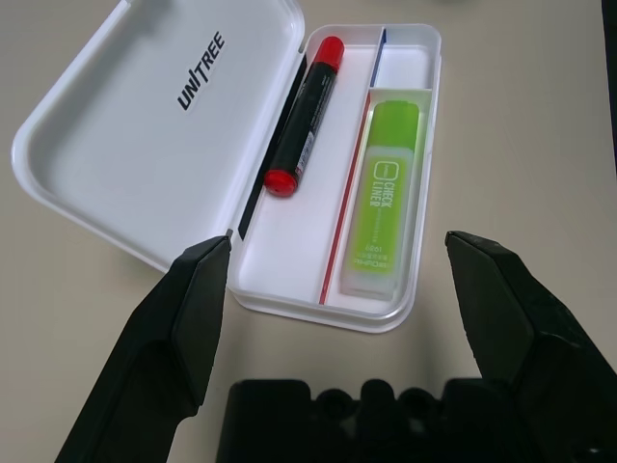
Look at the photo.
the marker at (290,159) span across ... 2 cm.
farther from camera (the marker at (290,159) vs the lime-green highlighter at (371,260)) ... The marker.
